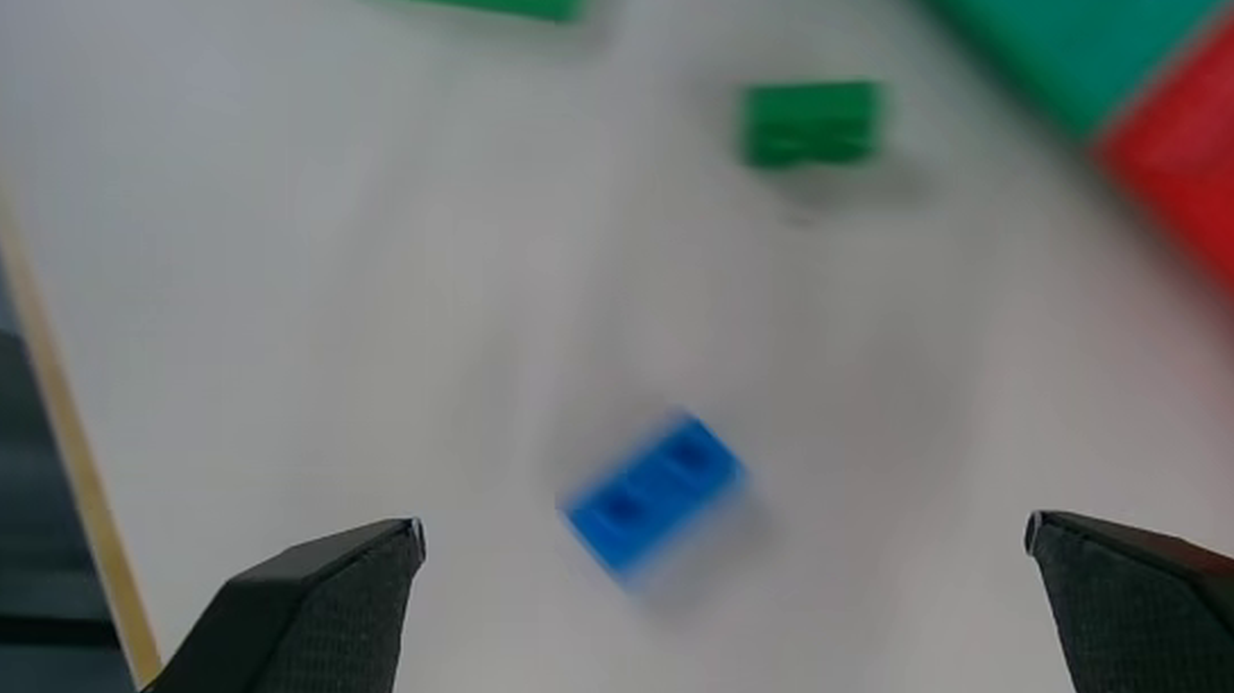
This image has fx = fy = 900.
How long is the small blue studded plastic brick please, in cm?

roughly 3.1 cm

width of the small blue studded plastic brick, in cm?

roughly 1.6 cm

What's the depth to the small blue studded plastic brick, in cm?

roughly 16.9 cm

